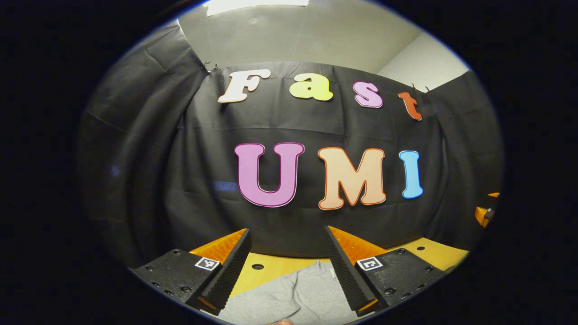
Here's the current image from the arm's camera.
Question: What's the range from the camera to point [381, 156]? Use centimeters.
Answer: Roughly 57 cm

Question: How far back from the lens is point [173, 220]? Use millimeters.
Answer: Roughly 506 mm

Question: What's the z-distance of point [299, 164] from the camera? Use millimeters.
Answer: Roughly 580 mm

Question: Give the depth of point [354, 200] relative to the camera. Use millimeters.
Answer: Roughly 545 mm

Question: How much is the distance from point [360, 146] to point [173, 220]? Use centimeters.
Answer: Roughly 100 cm

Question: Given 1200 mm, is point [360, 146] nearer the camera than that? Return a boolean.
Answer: True

